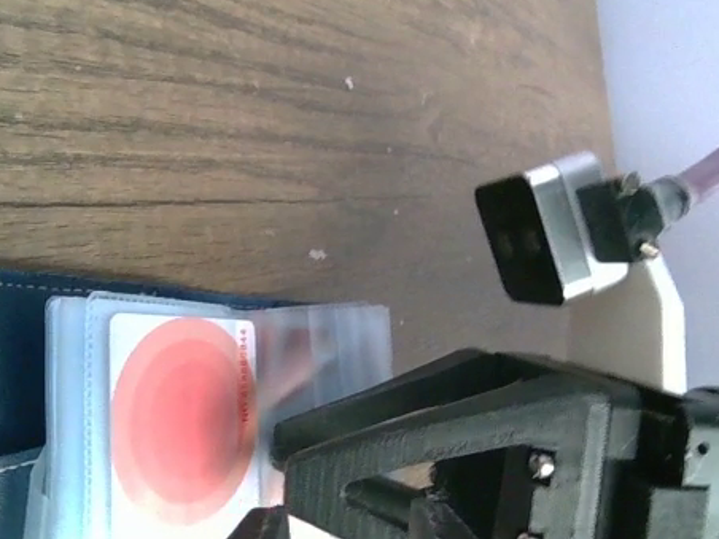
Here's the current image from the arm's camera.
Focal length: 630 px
| viewer distance to the point at (x=500, y=309) (centimeters) | 36.3 |
| estimated depth of the point at (x=96, y=26) (centimeters) | 17.0 |
| how much farther the point at (x=134, y=58) is than the point at (x=26, y=433) (centimeters) | 4.8 |
| estimated depth of the point at (x=126, y=224) (centimeters) | 16.9 |
| the point at (x=495, y=102) depth (from camera) (centimeters) | 38.9 |
| the point at (x=134, y=58) → the point at (x=96, y=26) length (centimeters) | 1.3 |
| distance from camera to the point at (x=430, y=61) (centimeters) | 32.4 |
